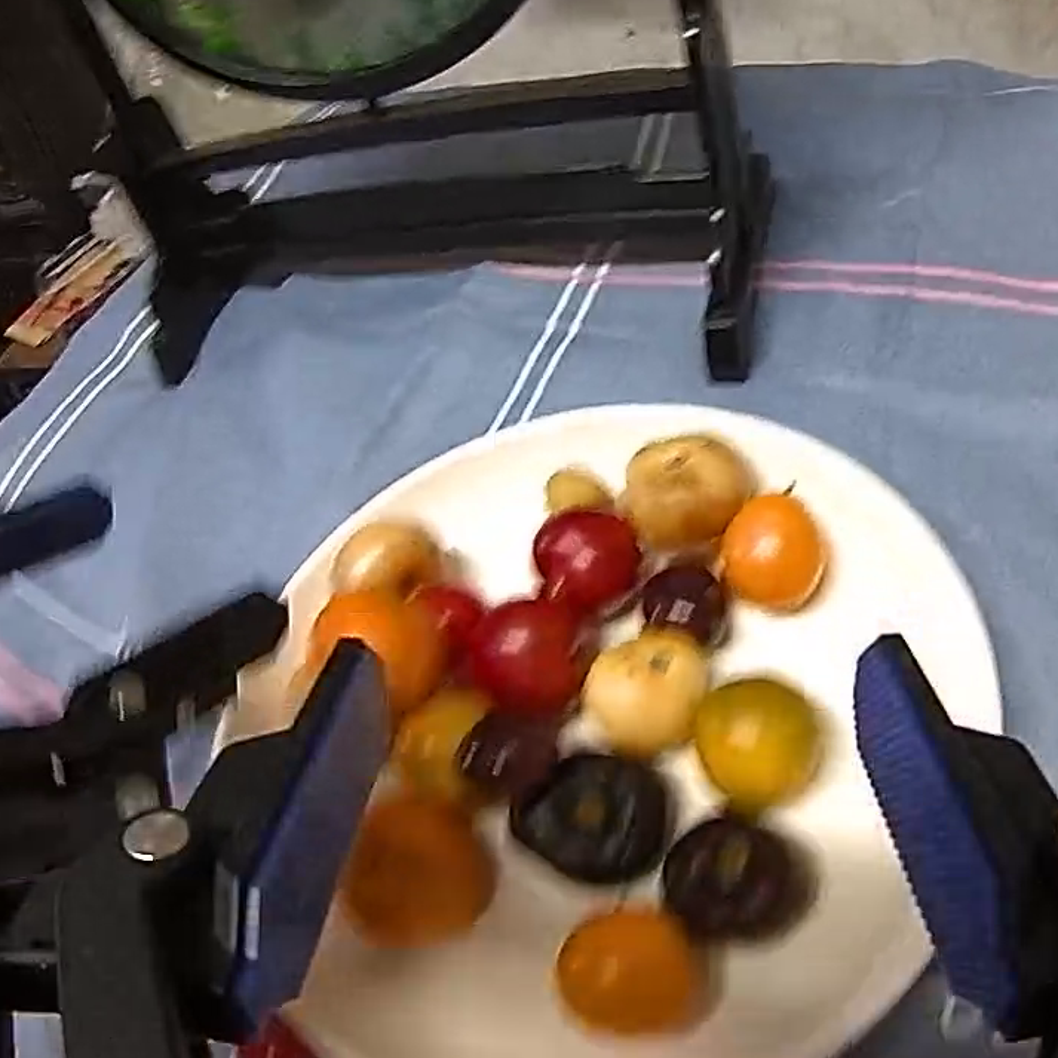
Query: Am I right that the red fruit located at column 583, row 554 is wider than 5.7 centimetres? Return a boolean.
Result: false
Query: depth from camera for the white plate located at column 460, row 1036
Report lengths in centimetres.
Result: The white plate located at column 460, row 1036 appears at a camera distance of 22.2 centimetres.
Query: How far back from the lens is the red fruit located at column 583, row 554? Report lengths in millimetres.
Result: Relative to the camera, the red fruit located at column 583, row 554 sits at a depth of 302 millimetres.
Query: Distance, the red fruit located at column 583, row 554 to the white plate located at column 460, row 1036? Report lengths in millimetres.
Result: The Euclidean distance from the red fruit located at column 583, row 554 to the white plate located at column 460, row 1036 measures 163 millimetres.
